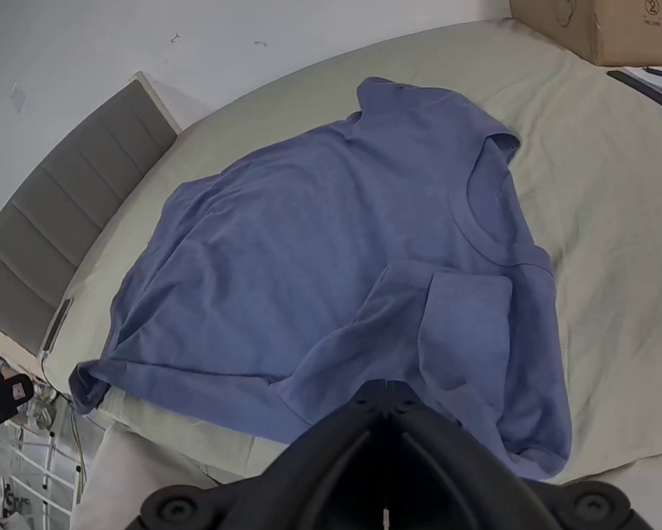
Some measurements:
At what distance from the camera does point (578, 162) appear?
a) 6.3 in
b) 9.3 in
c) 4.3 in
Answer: b
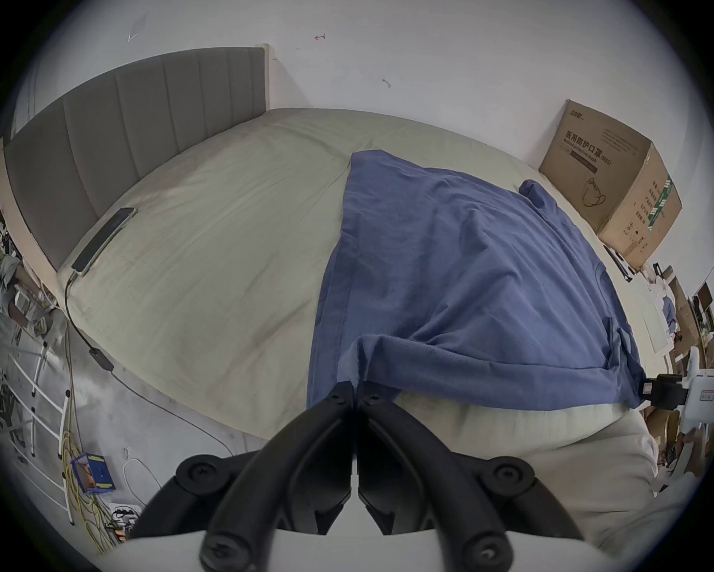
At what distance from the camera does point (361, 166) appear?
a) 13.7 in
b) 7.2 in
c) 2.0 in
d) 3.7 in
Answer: a
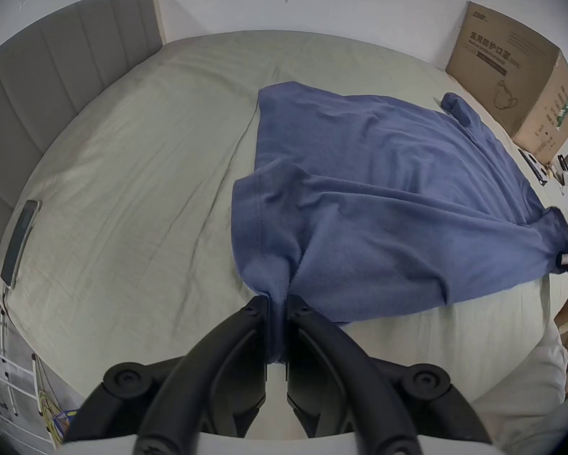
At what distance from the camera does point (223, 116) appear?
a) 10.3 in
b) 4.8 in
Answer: a
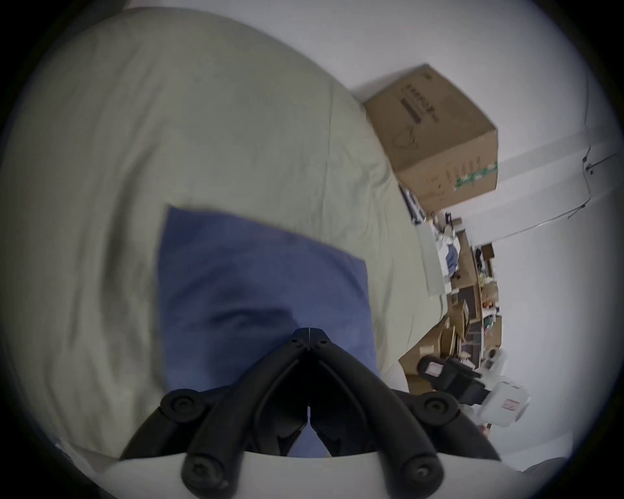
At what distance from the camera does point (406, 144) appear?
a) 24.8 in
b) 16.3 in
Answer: a
